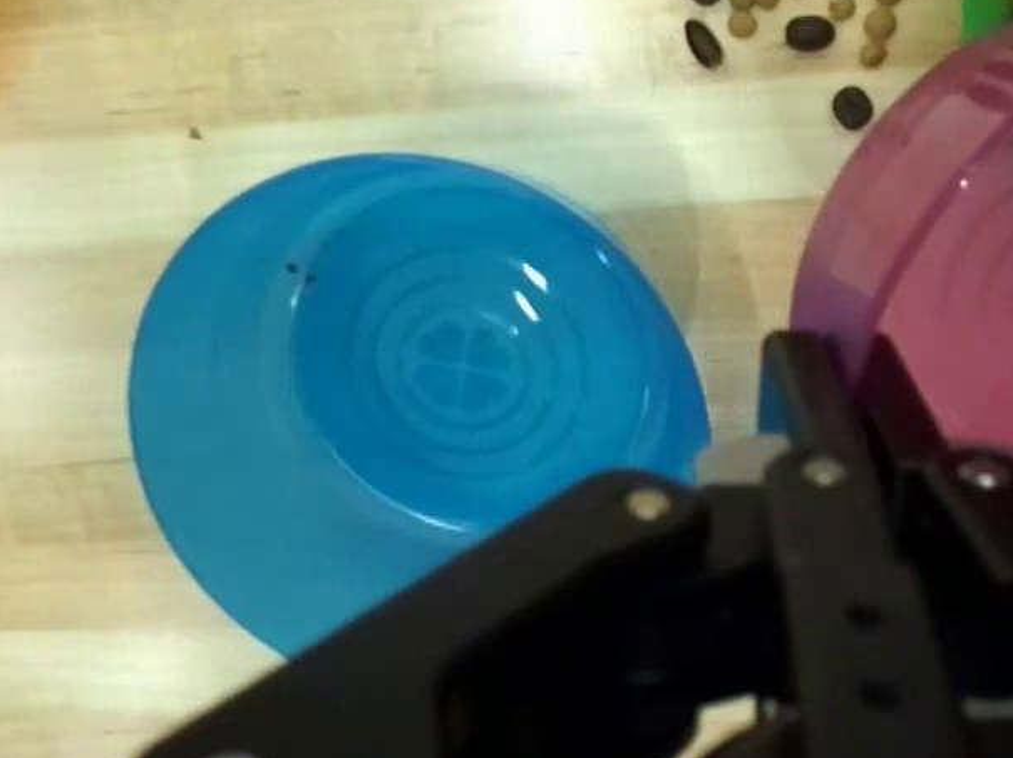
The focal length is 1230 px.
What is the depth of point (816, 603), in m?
0.097
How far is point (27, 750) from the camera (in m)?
0.343
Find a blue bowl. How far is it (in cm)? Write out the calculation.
Location: (416, 357)
Opposite edges: (141, 478), (631, 261)
Size in pixels = sqrt((631 - 141)^2 + (478 - 261)^2) = 536 px
Real size ≈ 12.7 cm
Depth = focal length * real size / size in pixels = 1230 * 12.7 / 536 = 29.1 cm
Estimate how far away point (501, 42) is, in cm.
26.5
